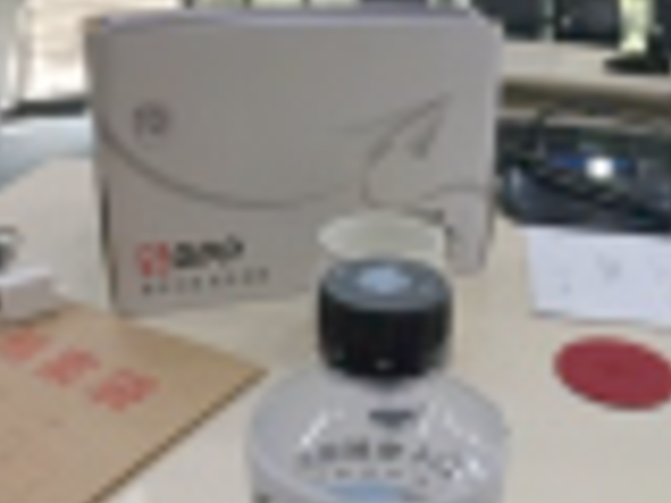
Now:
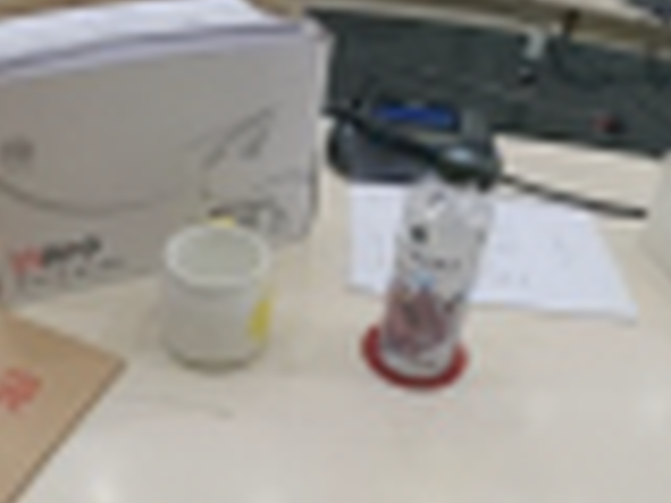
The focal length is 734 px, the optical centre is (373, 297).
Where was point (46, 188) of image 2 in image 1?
[182, 170]
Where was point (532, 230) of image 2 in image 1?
out of view
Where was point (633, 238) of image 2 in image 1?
out of view
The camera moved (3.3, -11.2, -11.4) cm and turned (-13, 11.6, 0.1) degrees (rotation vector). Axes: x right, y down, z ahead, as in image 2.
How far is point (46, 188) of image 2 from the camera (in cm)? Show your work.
In image 1: (182, 170)
Lens distortion: too large to triangulate
Estimated depth ≈ 55.5 cm
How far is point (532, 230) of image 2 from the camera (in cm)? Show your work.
In image 1: out of view, so can't triangulate
Estimated depth ≈ 82.4 cm
